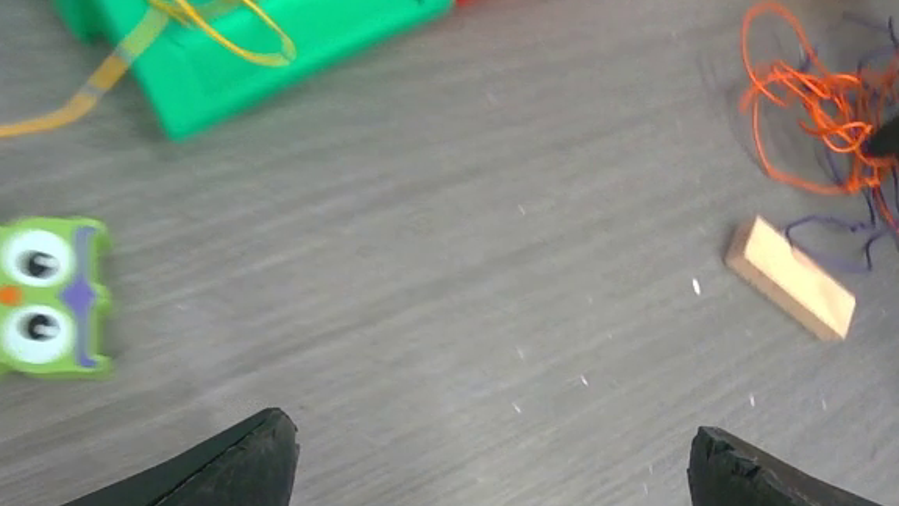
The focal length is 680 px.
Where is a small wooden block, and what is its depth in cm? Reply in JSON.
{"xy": [765, 260], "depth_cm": 33.0}
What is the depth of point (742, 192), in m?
0.349
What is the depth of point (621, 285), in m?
0.308
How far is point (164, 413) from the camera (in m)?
0.223
